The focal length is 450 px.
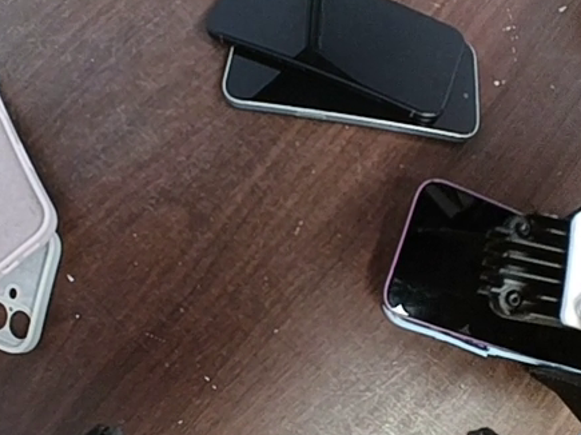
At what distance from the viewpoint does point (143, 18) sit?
0.26 metres

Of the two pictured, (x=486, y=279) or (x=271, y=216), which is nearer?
(x=486, y=279)

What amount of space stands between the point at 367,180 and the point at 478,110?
0.260ft

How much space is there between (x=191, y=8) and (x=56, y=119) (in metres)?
0.11

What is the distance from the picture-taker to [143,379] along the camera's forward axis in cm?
21.9

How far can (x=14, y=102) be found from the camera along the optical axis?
249mm

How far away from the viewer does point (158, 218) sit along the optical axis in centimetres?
23.6

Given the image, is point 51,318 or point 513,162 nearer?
point 51,318

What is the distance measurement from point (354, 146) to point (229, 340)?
0.12 m

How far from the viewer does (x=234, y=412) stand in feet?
0.71

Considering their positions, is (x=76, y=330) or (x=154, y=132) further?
(x=154, y=132)

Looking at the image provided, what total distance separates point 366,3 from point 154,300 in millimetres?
210

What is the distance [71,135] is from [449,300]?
0.23 metres

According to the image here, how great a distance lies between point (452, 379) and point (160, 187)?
0.19 metres

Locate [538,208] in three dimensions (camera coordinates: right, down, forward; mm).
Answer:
(148, -6, 240)

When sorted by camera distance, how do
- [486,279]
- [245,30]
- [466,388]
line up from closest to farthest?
[486,279] → [466,388] → [245,30]

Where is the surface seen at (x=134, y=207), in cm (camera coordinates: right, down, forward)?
(-8.6, -0.6, 23.7)

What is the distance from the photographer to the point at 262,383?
0.722ft

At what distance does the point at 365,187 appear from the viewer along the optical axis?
0.792 feet

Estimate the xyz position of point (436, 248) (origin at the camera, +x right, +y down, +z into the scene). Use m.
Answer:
(0.072, 0.015, 0.215)

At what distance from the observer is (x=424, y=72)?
0.782ft

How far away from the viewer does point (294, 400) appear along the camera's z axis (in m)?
0.22

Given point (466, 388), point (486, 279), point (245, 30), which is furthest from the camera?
point (245, 30)
